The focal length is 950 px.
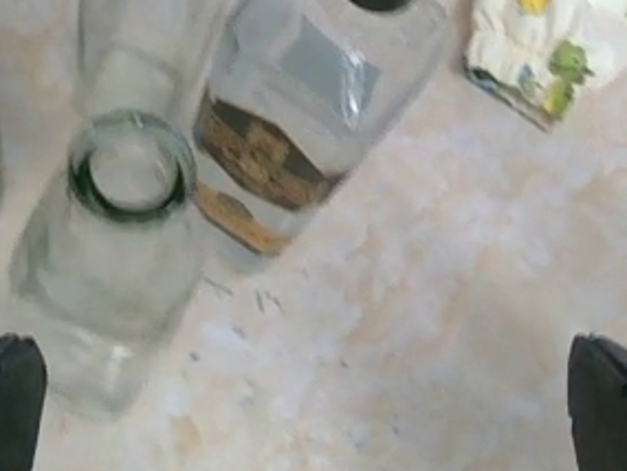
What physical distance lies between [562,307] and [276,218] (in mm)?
204

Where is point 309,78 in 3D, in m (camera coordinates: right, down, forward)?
(-0.002, -0.052, 0.314)

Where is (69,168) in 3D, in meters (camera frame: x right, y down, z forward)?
(-0.057, -0.016, 0.221)

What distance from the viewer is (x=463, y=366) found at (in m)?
0.508

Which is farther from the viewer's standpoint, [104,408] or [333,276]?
[333,276]

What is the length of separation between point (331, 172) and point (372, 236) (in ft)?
0.562

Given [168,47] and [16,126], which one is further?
[16,126]

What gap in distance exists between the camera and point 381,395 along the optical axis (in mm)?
492

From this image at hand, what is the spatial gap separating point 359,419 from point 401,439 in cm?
2.4

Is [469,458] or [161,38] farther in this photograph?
[469,458]

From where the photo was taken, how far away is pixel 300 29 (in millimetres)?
307

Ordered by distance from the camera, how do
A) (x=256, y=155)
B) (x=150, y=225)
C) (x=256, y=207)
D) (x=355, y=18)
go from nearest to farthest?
(x=150, y=225) < (x=355, y=18) < (x=256, y=155) < (x=256, y=207)

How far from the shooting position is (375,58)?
0.305m

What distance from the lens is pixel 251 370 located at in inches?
18.85

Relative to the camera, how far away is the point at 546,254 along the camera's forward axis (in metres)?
0.541

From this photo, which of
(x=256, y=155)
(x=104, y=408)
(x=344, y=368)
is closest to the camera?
(x=256, y=155)

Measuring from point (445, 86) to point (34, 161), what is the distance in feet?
0.778

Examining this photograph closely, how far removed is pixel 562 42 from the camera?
555 mm

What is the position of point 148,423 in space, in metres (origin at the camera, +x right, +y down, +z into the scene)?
(-0.080, 0.091, 0.459)

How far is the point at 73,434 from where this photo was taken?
448mm

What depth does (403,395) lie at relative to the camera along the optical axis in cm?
49.5

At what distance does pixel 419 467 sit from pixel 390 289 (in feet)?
0.308

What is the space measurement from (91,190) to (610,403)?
132mm
